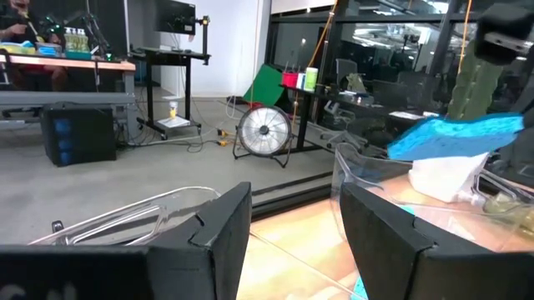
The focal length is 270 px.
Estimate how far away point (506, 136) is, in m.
0.239
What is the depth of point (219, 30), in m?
4.031
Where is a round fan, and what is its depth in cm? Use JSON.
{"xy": [264, 128], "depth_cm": 240.4}
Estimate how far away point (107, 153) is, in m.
2.272
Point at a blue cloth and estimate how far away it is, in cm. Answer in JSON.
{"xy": [442, 137], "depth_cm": 23.6}
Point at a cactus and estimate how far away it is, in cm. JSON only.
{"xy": [479, 75], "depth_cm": 50.0}
